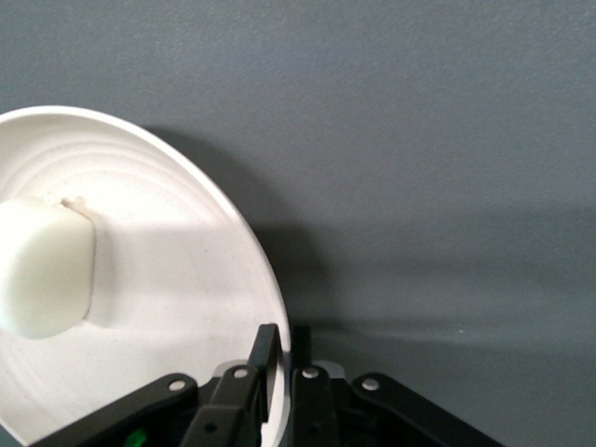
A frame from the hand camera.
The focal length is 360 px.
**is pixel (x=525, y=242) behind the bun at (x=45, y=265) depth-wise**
no

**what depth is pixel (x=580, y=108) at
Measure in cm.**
12.1 cm

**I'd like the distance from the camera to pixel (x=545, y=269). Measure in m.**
0.137 m

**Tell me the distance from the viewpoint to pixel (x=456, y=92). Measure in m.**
0.128 m

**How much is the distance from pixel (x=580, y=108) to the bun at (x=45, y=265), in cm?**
22.0 cm

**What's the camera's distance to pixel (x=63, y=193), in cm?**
17.8 cm

